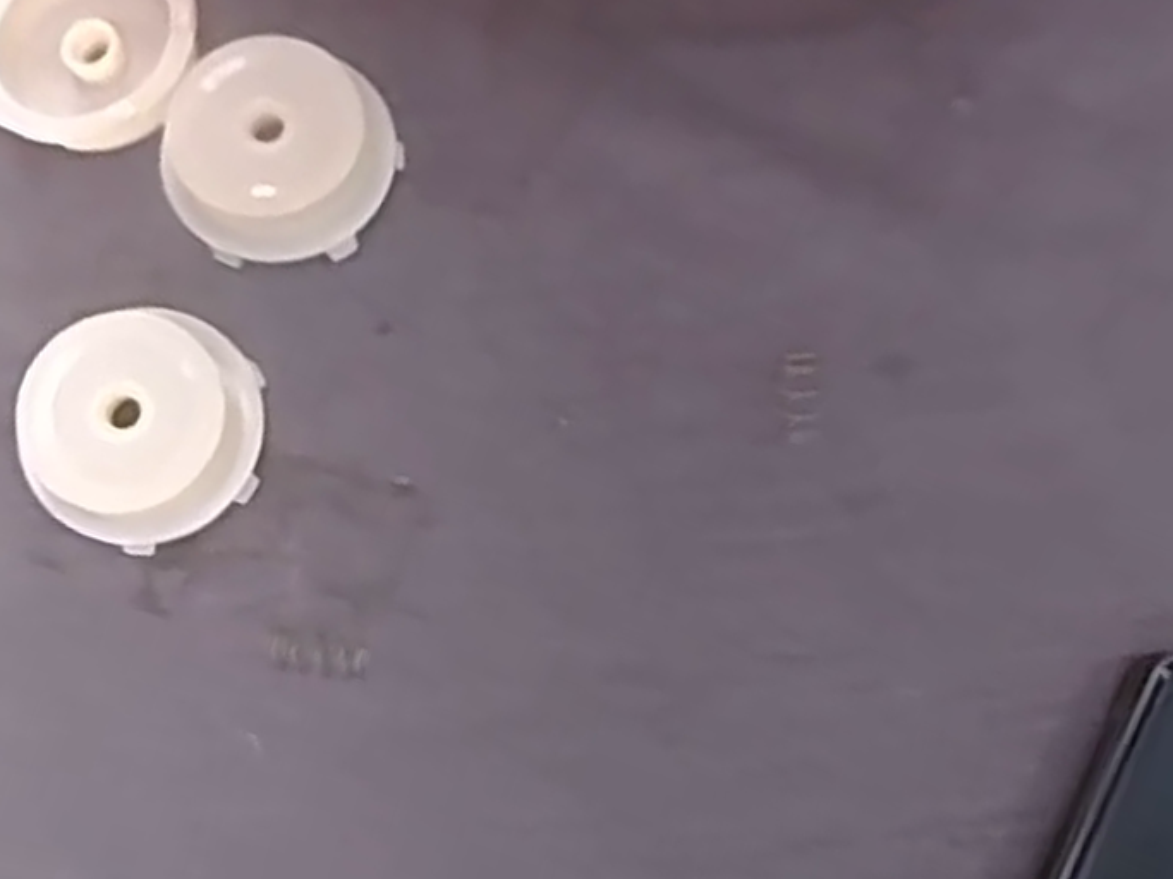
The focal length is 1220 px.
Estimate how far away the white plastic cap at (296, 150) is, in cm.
30.5
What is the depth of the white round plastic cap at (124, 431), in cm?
29.6
